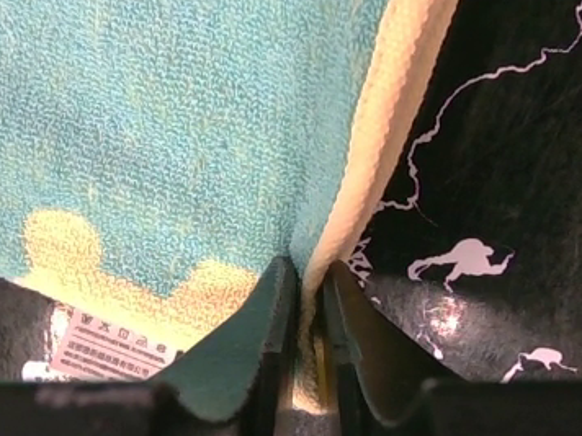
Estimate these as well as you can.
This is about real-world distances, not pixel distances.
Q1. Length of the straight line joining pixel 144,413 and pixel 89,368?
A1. 6.8 inches

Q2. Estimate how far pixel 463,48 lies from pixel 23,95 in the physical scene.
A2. 4.1 inches

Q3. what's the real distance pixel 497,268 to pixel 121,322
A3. 3.7 inches

